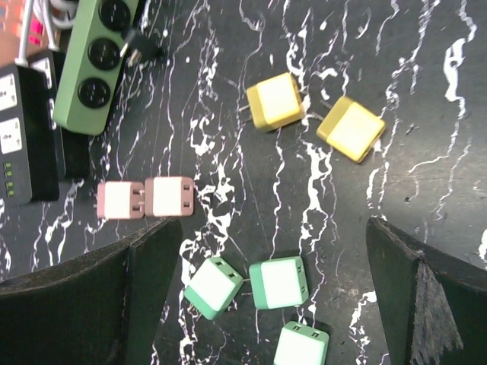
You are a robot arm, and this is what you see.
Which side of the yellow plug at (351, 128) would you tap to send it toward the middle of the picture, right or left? right
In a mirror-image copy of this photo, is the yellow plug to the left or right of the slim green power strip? left
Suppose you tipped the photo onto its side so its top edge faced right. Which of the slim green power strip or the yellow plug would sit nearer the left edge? the yellow plug
